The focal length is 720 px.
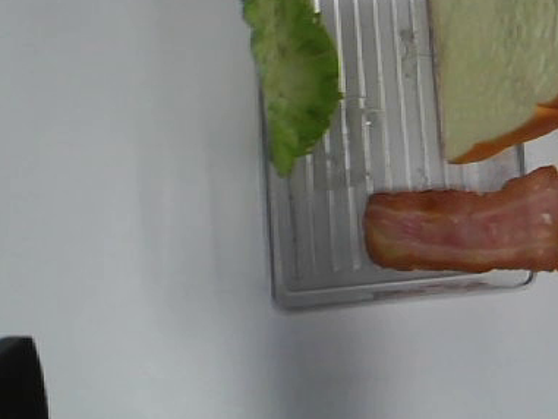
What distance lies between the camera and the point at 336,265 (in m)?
0.39

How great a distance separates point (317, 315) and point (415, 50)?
0.16 m

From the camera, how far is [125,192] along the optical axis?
0.39m

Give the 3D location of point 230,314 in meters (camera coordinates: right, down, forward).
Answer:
(-0.025, 0.055, 0.388)

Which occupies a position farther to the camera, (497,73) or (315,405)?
(315,405)

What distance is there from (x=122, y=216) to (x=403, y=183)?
153 millimetres

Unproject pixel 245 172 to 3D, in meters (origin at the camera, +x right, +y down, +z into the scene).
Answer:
(-0.018, -0.020, 0.396)

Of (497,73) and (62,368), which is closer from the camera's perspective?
(497,73)

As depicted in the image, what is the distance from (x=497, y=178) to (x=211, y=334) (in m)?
0.18

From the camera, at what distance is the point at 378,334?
392 mm

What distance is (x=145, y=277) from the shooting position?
0.39 m

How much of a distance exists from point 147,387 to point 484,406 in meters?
0.18

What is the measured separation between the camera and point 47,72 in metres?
0.40

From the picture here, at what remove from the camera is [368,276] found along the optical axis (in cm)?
39.4

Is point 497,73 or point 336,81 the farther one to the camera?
point 336,81

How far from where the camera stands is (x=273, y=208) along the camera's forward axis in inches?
15.55

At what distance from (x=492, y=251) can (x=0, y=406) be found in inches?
12.13

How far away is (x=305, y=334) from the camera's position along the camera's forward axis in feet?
1.28

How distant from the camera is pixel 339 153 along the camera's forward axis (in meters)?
0.40

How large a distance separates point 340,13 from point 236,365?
8.02 inches

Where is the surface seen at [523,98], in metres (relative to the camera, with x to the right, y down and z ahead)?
(0.108, -0.049, 0.313)
